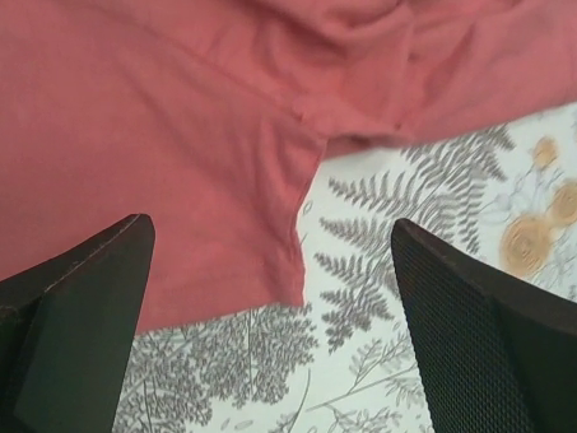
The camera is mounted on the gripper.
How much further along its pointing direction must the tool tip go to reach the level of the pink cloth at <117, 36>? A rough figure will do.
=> roughly 9 cm
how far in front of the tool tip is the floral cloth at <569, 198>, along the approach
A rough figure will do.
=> roughly 10 cm
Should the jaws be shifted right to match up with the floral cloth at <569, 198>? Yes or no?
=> yes
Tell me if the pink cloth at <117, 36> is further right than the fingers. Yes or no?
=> no
